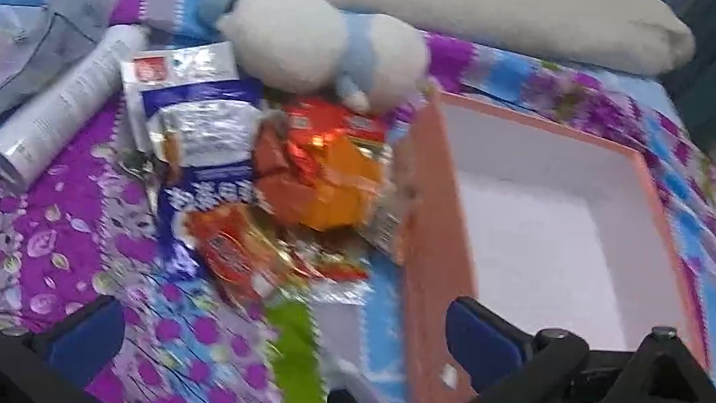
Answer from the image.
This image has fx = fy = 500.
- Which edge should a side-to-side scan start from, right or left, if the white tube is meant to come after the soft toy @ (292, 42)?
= right
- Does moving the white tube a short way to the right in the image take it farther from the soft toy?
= no
